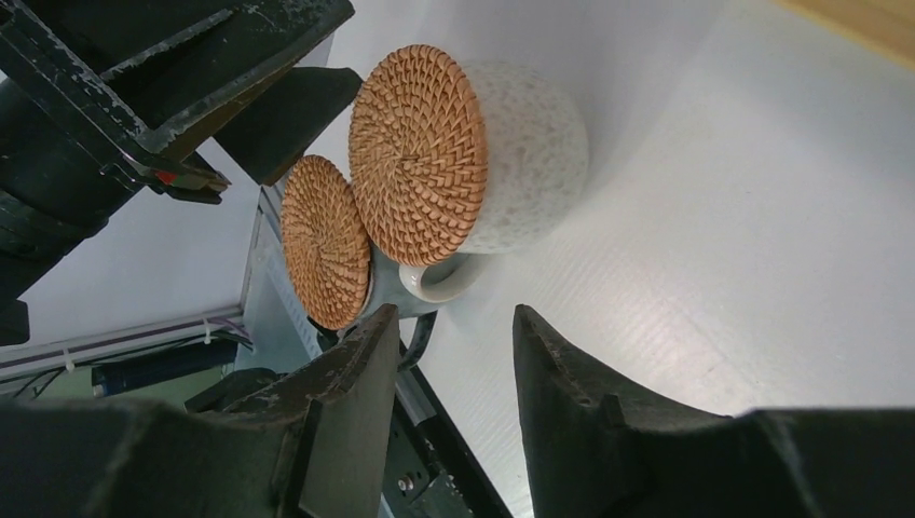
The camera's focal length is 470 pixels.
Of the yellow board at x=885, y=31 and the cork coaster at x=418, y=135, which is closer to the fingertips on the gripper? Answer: the cork coaster
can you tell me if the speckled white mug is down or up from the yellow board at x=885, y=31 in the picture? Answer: down
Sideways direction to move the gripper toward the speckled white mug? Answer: right
